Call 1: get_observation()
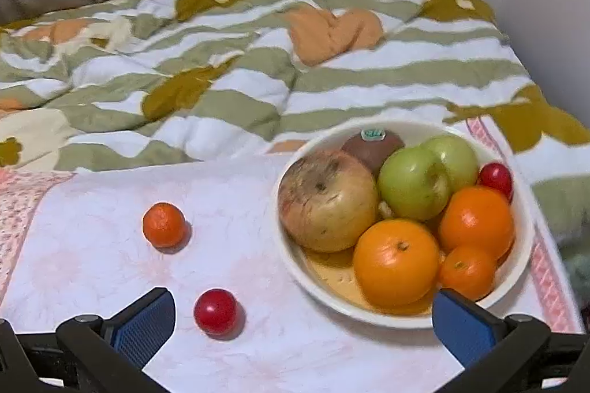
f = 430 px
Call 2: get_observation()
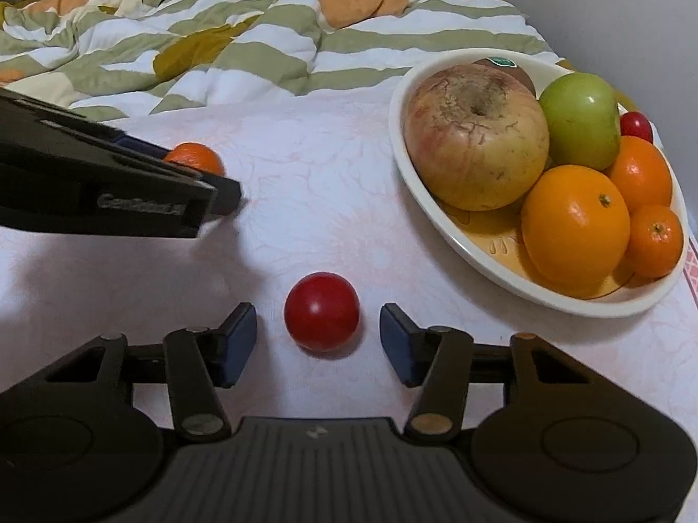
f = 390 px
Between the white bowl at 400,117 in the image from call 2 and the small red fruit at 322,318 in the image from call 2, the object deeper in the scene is the white bowl.
